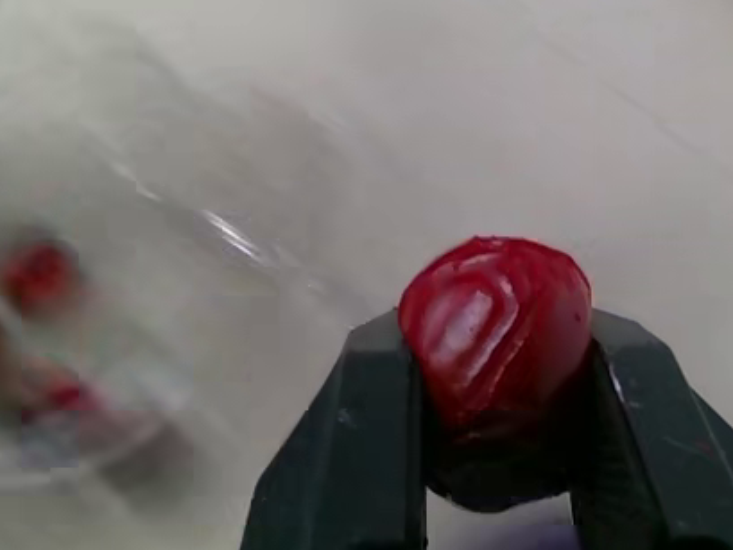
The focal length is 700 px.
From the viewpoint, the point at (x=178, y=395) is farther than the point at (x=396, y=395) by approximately 19.6 centimetres.
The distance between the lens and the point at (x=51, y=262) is 29.4 centimetres.
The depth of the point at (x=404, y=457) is 6.3 centimetres.
